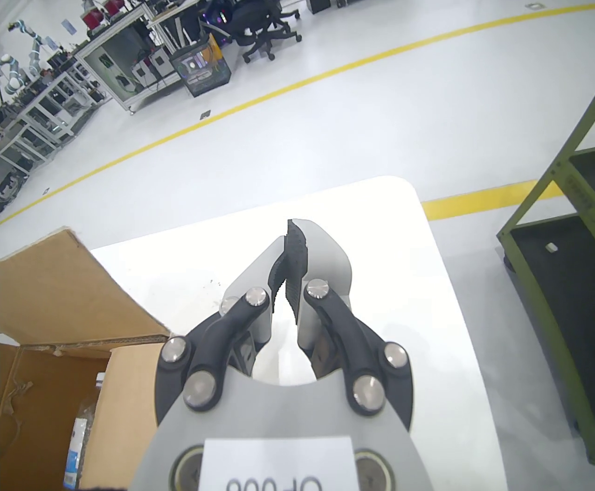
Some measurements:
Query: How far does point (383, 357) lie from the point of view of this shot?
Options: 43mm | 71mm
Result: 71mm
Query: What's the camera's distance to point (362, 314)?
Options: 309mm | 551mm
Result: 309mm
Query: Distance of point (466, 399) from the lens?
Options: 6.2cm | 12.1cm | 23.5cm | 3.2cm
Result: 23.5cm
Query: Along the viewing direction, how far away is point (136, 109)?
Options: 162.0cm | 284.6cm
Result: 284.6cm
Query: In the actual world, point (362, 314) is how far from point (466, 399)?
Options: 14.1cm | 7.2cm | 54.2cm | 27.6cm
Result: 14.1cm
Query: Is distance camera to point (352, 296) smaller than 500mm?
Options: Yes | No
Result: Yes
